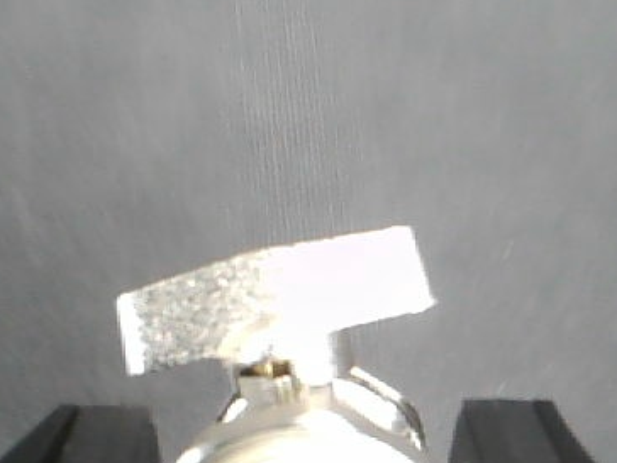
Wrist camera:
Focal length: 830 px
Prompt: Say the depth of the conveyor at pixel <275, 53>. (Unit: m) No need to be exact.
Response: 0.34

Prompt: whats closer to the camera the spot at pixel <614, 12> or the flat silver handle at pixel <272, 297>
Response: flat silver handle at pixel <272, 297>

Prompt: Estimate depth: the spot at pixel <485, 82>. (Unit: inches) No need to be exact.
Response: 13

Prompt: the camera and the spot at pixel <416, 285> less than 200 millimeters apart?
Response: yes

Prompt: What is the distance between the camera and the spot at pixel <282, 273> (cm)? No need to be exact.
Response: 11

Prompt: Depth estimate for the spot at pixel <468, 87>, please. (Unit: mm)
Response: 336

